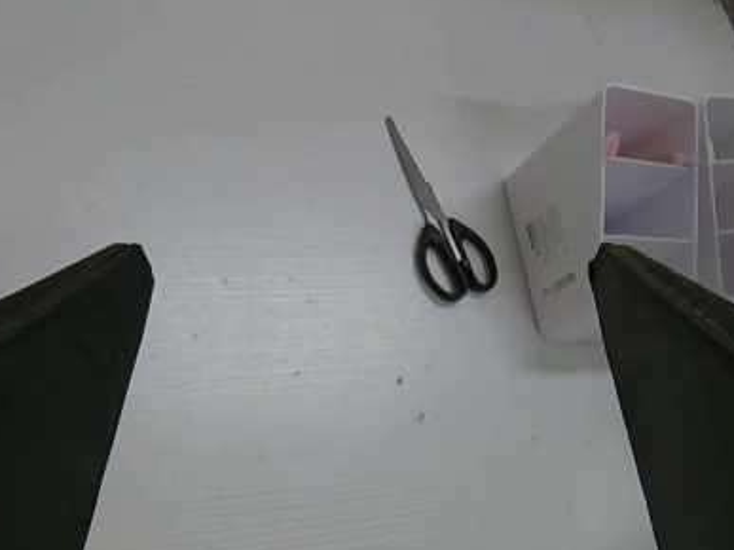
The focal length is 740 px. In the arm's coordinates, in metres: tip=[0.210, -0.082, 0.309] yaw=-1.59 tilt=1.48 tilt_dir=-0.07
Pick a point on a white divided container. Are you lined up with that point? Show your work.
White divided container: pixel (577, 200)
Going straight down, the gripper lands at: (129, 501)
Error right in the picture ~ 0.260 m
Error up in the picture ~ 0.207 m
Picture right, in the arm's axes = (cos(yaw), sin(yaw)) = (cos(-1.59), sin(-1.59)) = (-0.019, -1.000)
Picture up, in the arm's axes = (-sin(yaw), cos(yaw)) = (1.000, -0.019)
Move = error right * picture right + error up * picture up = 0.260 * (-0.019, -1.000) + 0.207 * (1.000, -0.019) = (0.202, -0.264) m
Target = tip + move = (0.210, -0.082) + (0.202, -0.264) = (0.412, -0.346) m
Length of the move = sqrt(0.202**2 + (-0.264)**2) = 0.332 m
Lined up (within 0.02 m)? 0.332 >= 0.02, so no
